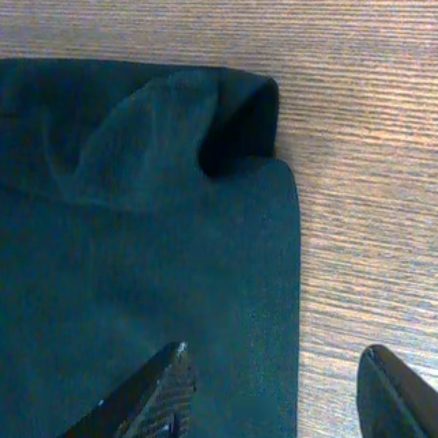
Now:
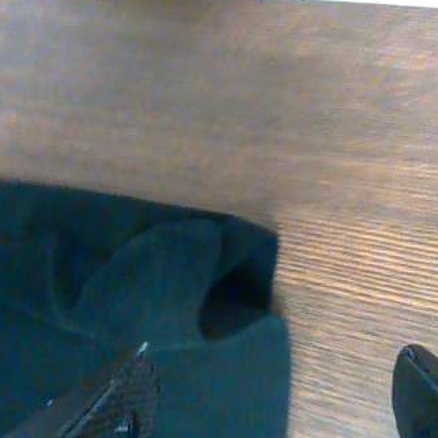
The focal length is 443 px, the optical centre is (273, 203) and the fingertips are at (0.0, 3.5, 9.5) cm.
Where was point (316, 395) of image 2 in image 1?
[327, 241]
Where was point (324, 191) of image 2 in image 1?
[324, 31]
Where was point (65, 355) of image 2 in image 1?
[74, 227]
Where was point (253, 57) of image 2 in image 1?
out of view
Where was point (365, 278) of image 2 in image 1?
[371, 119]
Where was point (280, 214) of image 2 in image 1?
[279, 62]
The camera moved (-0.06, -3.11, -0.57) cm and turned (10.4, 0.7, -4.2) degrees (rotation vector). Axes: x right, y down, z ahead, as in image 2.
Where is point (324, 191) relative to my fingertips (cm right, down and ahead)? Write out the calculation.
Same point in image 1: (324, 31)
Lens distortion: small
Without the rotation = (324, 31) rotated by (-10.4, -0.7, 4.2) degrees = (325, 122)
Parallax in y = 122 − 191 = -69 px
Pixels from centre = 122 − 203 = -81 px
Depth = (focal length × move down − pixels from centre × move ahead) ÷ parallax = (443 × (-3.11) − (-81) × (-0.57)) ÷ (-69) = (-1377.73 − 46.17) ÷ (-69) = -1423.9 ÷ (-69) = 20.6 cm
Right of the camera = (x − centre x) × depth ÷ focal length = (324 − 273) × 20.6 ÷ 443 = 2.4 cm
Down from the camera = (y − centre y) × depth ÷ focal length = (191 − 203) × 20.6 ÷ 443 = -0.6 cm
Offset = (right, down, depth) − fingertips = (2.4, -0.6, 20.6) − (0.0, 3.5, 9.5) = (2.4, -4.1, 11.1) cm
Between the fingers? no
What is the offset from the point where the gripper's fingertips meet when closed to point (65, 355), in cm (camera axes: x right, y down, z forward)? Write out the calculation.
Same point in image 1: (74, 227)
Lens distortion: small
Without the rotation = (74, 227) rotated by (-10.4, -0.7, 4.2) degrees = (58, 294)
Parallax in y = 294 − 355 = -61 px
Pixels from centre = 294 − 203 = 91 px
Depth = (focal length × move down − pixels from centre × move ahead) ÷ parallax = (443 × (-3.11) − 91 × (-0.57)) ÷ (-61) = (-1377.73 − (-51.87)) ÷ (-61) = -1325.86 ÷ (-61) = 21.7 cm
Right of the camera = (x − centre x) × depth ÷ focal length = (65 − 273) × 21.7 ÷ 443 = -10.2 cm
Down from the camera = (y − centre y) × depth ÷ focal length = (355 − 203) × 21.7 ÷ 443 = 7.4 cm
Offset = (right, down, depth) − fingertips = (-10.2, 7.4, 21.7) − (0.0, 3.5, 9.5) = (-10.2, 3.9, 12.2) cm
Between the fingers? no
